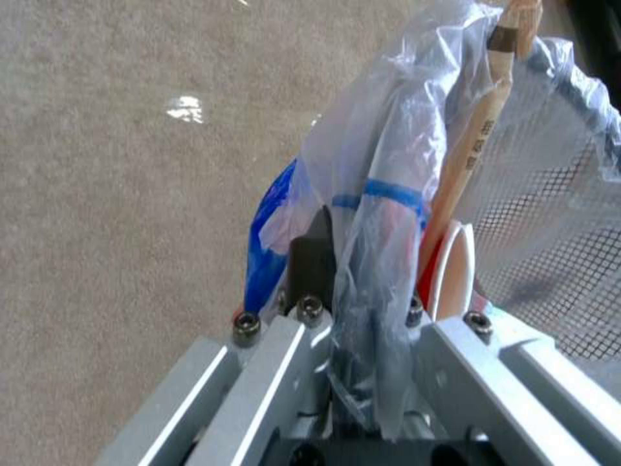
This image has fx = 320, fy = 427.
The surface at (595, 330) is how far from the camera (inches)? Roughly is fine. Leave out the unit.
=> 7
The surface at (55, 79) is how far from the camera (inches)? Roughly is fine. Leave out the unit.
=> 16
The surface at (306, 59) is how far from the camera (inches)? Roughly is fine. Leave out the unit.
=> 25
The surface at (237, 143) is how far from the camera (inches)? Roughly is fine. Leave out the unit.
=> 20
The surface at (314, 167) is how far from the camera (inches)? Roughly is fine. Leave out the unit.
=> 5
